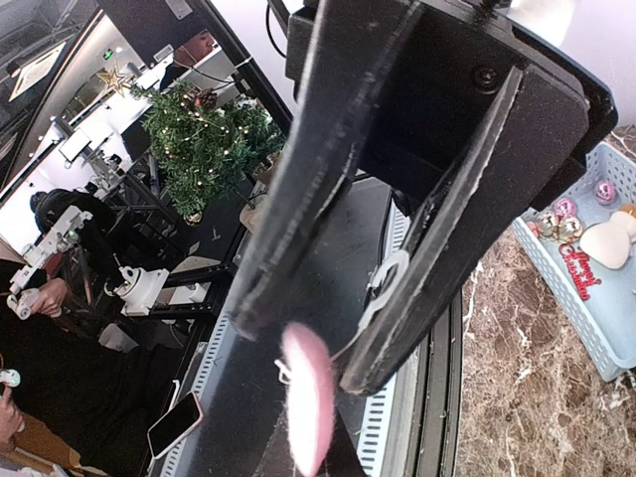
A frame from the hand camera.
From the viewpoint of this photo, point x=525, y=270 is 41.5 cm away.
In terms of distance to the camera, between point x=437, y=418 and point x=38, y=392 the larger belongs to point x=38, y=392.
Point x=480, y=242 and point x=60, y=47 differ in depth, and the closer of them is point x=480, y=242.
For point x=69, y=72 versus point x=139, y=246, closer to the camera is point x=139, y=246.
